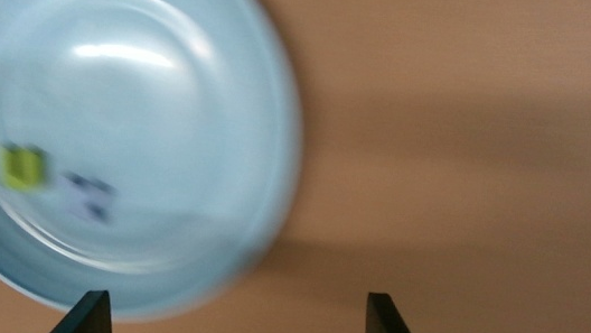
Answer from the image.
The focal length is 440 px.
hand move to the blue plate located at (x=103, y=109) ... 7.6 centimetres left, 7.9 centimetres up, 7.2 centimetres forward
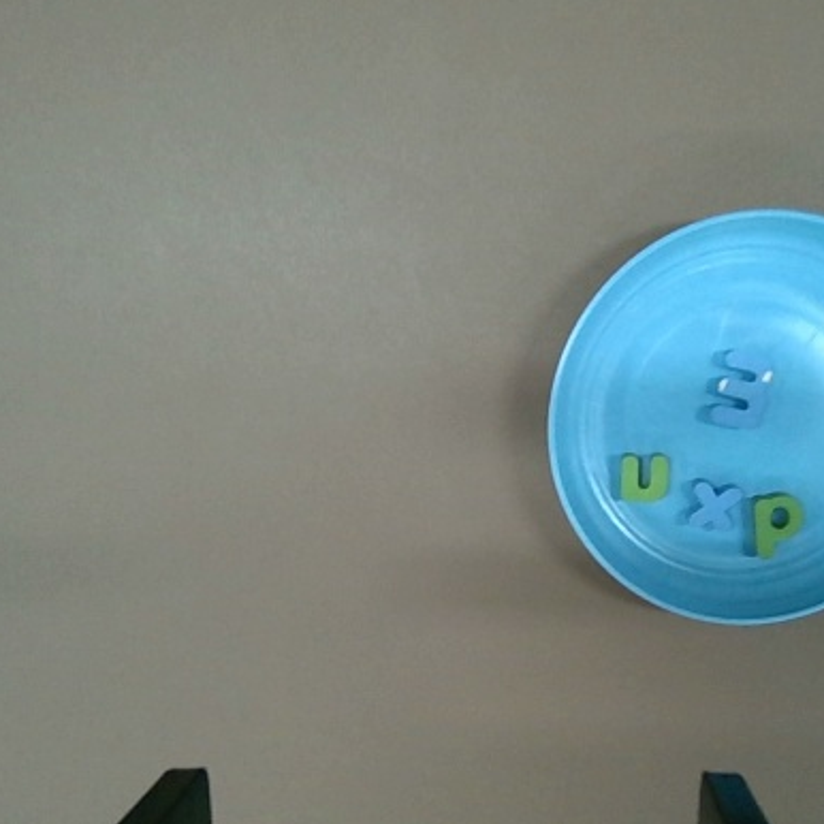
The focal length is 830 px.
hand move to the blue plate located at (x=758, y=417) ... 13.6 centimetres right, 8.5 centimetres up, 25.7 centimetres forward
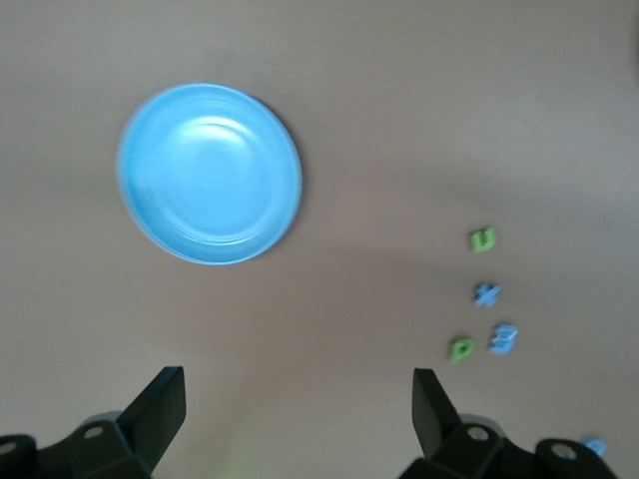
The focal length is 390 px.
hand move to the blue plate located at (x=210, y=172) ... 12.0 centimetres left, 12.0 centimetres up, 29.2 centimetres forward
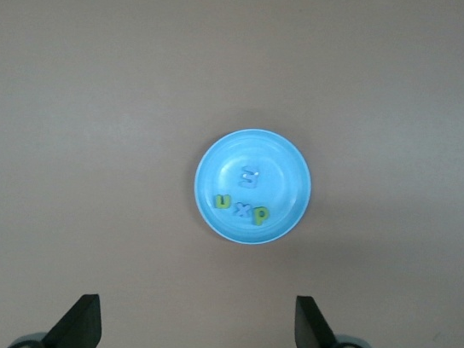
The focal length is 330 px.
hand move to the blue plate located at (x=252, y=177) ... 7.1 centimetres right, 4.6 centimetres up, 43.2 centimetres forward
